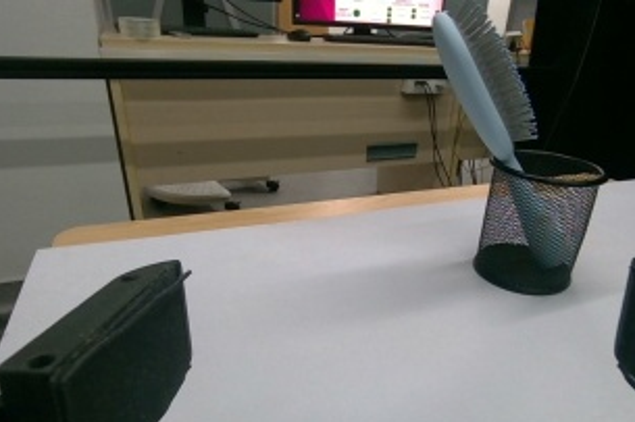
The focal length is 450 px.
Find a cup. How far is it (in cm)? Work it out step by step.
Position in the image: (540, 202)
Edges: (485, 210), (584, 233)
Size in pixels = √((584 - 485)² + (233 - 210)²) = 102 px
Actual size ≈ 7.8 cm
Depth = focal length · actual size / size in pixels = 450 · 7.8 / 102 = 34.4 cm
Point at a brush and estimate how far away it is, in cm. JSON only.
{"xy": [473, 50], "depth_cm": 30.6}
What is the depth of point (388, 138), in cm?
166.9
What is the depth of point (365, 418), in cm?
24.2
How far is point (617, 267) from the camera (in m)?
0.418
